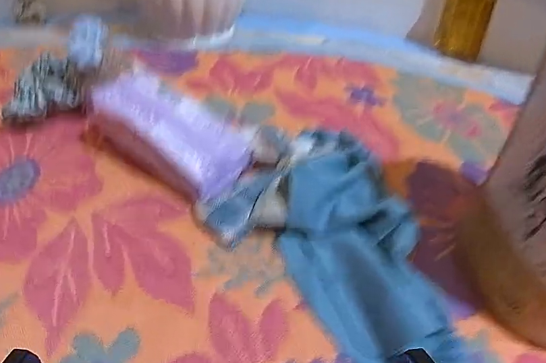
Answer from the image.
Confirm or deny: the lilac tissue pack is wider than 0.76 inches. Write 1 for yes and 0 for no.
1

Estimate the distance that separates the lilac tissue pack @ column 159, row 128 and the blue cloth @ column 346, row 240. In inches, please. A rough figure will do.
approximately 4 inches

